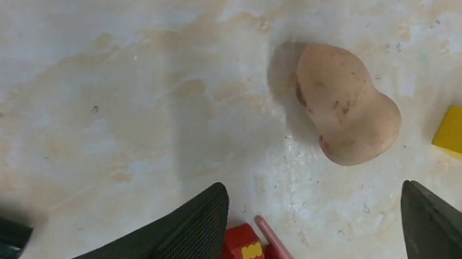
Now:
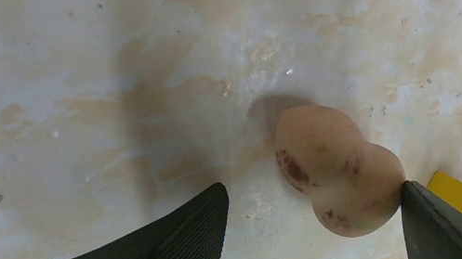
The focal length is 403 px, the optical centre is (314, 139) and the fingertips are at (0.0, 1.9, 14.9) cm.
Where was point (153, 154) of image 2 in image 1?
[209, 77]
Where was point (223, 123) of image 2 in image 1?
[263, 52]
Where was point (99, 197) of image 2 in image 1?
[169, 112]
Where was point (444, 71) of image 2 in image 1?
[451, 13]
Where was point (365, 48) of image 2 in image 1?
out of view
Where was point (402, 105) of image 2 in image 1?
[415, 43]
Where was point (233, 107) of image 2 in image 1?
[270, 39]
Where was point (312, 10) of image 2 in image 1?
out of view
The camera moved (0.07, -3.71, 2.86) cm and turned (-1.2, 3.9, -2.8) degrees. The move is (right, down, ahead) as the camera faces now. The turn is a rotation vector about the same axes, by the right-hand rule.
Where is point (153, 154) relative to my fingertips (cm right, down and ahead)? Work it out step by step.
Match in image 1: (209, 77)
Lens distortion: small
With the camera's turn undone = (209, 77) rotated by (1.2, -3.9, 2.8) degrees = (182, 61)
Disparity in y = 61 - 154 = -93 px
Pixels from centre = 61 - 139 = -78 px
Depth = (focal length · move down - pixels from centre · move ahead) / disparity = (403 · (-3.71) - (-78) · 2.86) / (-93) = (-1495.13 - (-223.08)) / (-93) = -1272.05 / (-93) = 13.7 cm
Right of the camera = (x - centre x) · depth / focal length = (153 - 314) · 13.7 / 403 = -5.5 cm
Down from the camera = (y - centre y) · depth / focal length = (154 - 139) · 13.7 / 403 = 0.5 cm
Offset = (right, down, depth) - fingertips = (-5.5, 0.5, 13.7) - (0.0, 1.9, 14.9) = (-5.5, -1.4, -1.2) cm
Between the fingers? no
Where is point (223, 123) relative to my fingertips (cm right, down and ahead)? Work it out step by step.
Match in image 1: (263, 52)
Lens distortion: small
With the camera's turn undone = (263, 52) rotated by (1.2, -3.9, 2.8) degrees = (239, 39)
Disparity in y = 39 - 123 = -84 px
Pixels from centre = 39 - 139 = -100 px
Depth = (focal length · move down - pixels from centre · move ahead) / disparity = (403 · (-3.71) - (-100) · 2.86) / (-84) = (-1495.13 - (-286)) / (-84) = -1209.13 / (-84) = 14.4 cm
Right of the camera = (x - centre x) · depth / focal length = (223 - 314) · 14.4 / 403 = -3.3 cm
Down from the camera = (y - centre y) · depth / focal length = (123 - 139) · 14.4 / 403 = -0.6 cm
Offset = (right, down, depth) - fingertips = (-3.3, -0.6, 14.4) - (0.0, 1.9, 14.9) = (-3.3, -2.5, -0.5) cm
Between the fingers? no
